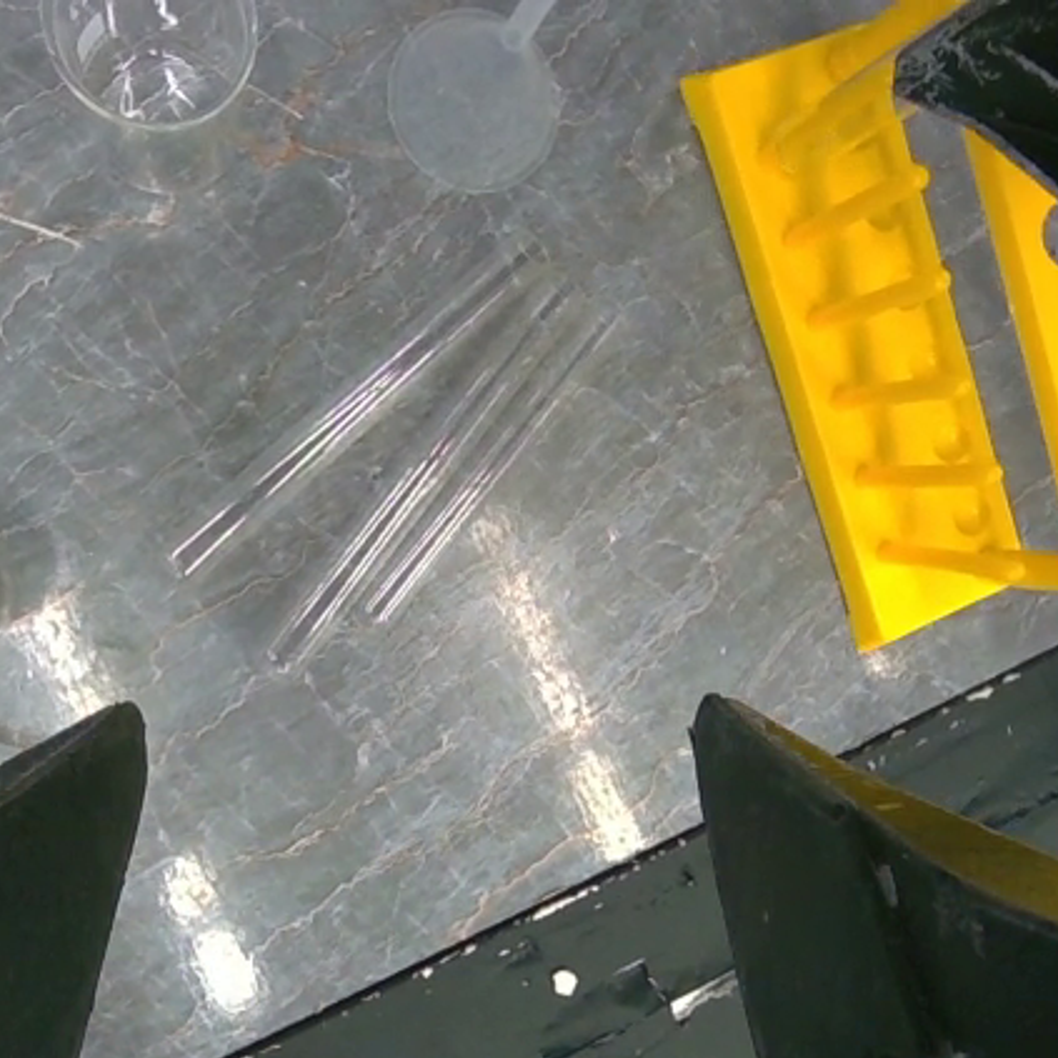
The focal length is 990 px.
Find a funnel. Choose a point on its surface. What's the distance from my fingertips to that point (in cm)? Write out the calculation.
Where the fingertips would meet: at (418, 727), depth ≈ 14.9 cm
Funnel: at (473, 96), depth ≈ 35.4 cm
Forward = object depth − fingertip depth = 35.4 − 14.9 = 20.5 cm
Right of the fingertips ≈ 1.8 cm
Down from the fingertips ≈ -20.3 cm
Distance = √(forward² + right² + down²) = √(20.5² + 1.8² + (-20.3)²) = 28.9 cm
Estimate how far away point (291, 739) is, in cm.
36.3
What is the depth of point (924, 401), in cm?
38.4
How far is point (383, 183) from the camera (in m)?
0.35
